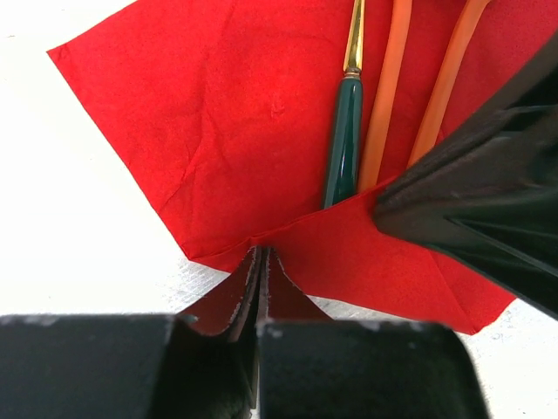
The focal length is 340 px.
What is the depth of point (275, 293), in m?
0.092
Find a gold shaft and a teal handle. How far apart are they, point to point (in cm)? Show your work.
Gold shaft: pixel (353, 56), depth ≈ 14.4 cm
Teal handle: pixel (340, 188), depth ≈ 14.7 cm
Gap in the image plane ≈ 5.6 cm
Depth gap = 14.7 - 14.4 = 0.3 cm
Total distance = sqrt(gap in the image plane^2 + depth gap^2) = sqrt(5.6^2 + 0.3^2) = 5.6 cm
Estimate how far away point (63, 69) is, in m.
0.138
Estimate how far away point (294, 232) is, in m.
0.149
